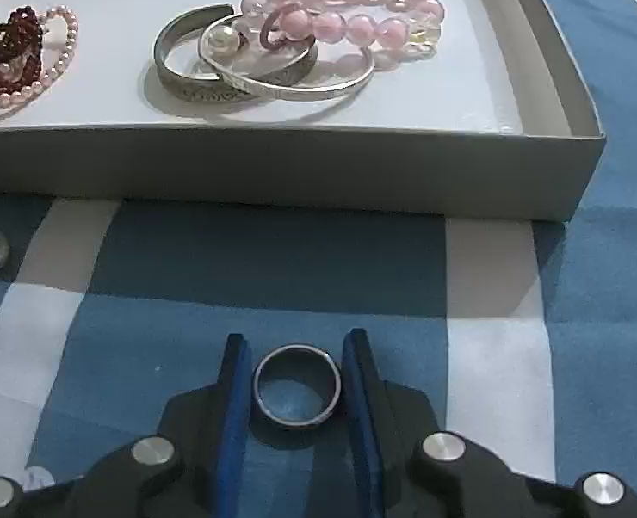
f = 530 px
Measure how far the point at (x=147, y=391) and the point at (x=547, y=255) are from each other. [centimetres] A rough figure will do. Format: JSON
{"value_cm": 12}
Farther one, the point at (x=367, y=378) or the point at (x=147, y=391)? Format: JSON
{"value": "point at (x=147, y=391)"}
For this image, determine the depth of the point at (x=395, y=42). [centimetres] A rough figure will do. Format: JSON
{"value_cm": 20}
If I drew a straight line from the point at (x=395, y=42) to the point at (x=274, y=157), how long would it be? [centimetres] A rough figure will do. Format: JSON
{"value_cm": 9}
